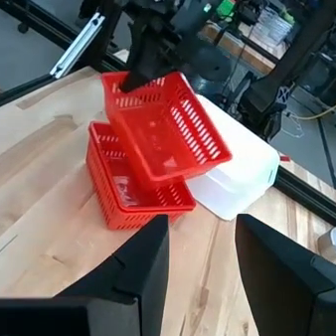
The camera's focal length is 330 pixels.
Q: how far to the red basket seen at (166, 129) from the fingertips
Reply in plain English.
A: That's about 13.8 inches.
